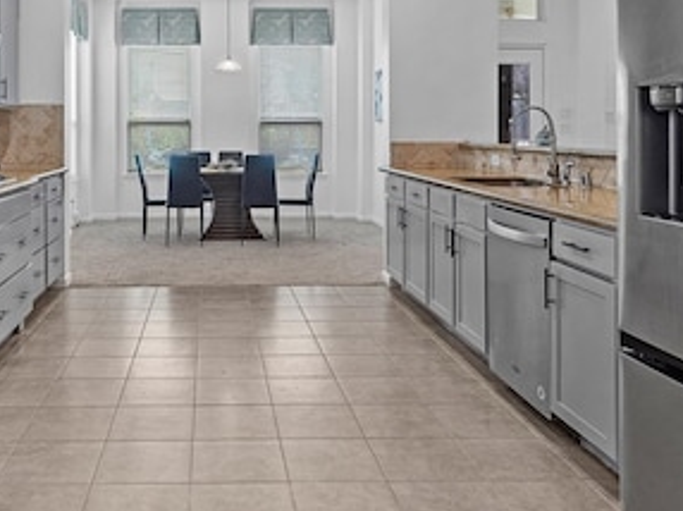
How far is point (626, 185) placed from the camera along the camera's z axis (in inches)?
75.6

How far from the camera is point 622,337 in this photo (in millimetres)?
2037

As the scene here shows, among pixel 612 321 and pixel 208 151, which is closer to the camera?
pixel 612 321

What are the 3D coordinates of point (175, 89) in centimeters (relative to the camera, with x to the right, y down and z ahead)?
(-208, -208, 957)

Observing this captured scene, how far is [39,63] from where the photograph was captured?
5.32 m

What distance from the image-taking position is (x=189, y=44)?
9303mm

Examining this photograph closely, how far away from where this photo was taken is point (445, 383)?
3.83m

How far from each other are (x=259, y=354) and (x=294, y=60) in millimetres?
6276

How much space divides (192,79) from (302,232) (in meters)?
2.53

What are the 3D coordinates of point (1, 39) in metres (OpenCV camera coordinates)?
(-2.15, -1.35, 4.62)

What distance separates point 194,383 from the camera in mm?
3638

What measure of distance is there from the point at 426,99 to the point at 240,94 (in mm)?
4219

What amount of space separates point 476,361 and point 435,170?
2067 mm

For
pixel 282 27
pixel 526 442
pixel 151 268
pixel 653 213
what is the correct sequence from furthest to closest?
1. pixel 282 27
2. pixel 151 268
3. pixel 526 442
4. pixel 653 213

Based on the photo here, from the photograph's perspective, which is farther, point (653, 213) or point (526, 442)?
point (526, 442)

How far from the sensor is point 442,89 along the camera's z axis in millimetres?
5918

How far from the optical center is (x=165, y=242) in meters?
7.64

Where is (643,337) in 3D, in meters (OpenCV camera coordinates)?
(0.65, 0.17, 1.93)

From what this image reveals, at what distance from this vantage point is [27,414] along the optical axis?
319 cm

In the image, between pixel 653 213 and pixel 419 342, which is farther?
pixel 419 342

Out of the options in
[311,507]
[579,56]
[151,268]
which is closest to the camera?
[311,507]

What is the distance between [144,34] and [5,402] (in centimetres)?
680

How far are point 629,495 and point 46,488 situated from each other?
169 centimetres
